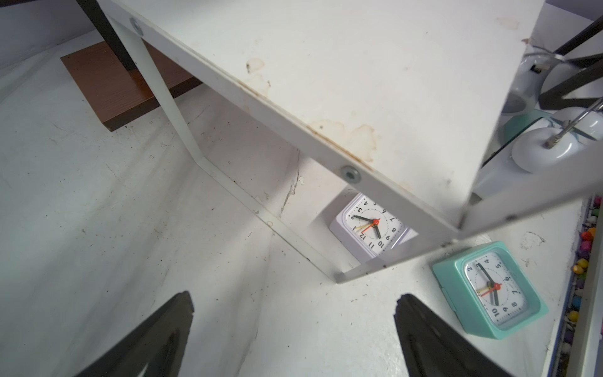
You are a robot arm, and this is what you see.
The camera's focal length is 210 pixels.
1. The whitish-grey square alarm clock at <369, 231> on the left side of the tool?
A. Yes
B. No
B. No
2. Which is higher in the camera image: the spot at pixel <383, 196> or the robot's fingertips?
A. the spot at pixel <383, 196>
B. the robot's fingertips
A. the spot at pixel <383, 196>
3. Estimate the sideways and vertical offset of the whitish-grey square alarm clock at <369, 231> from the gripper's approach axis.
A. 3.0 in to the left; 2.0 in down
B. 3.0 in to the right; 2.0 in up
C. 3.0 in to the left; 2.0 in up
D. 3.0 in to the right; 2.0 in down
D. 3.0 in to the right; 2.0 in down
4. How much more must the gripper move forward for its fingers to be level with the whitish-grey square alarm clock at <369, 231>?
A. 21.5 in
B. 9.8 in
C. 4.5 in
C. 4.5 in
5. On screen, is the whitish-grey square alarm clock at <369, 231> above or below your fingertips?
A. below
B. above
B. above
